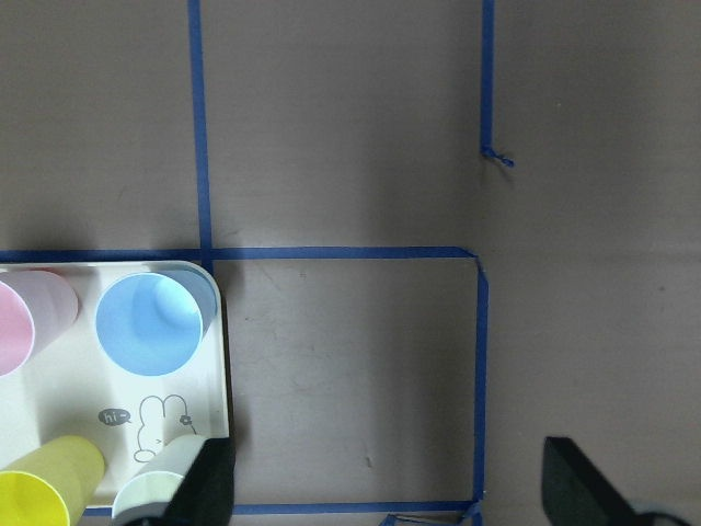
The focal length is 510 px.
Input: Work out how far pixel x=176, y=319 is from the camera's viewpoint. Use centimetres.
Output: 44.3 cm from the camera.
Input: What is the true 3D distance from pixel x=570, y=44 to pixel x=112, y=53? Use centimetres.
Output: Around 37.5 cm.
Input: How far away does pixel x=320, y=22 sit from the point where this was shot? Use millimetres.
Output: 413 mm.
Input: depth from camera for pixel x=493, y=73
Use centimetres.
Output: Maybe 42.1 cm.
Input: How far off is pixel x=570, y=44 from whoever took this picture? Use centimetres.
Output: Roughly 41.9 cm from the viewpoint.
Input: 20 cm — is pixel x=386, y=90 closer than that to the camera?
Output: nope
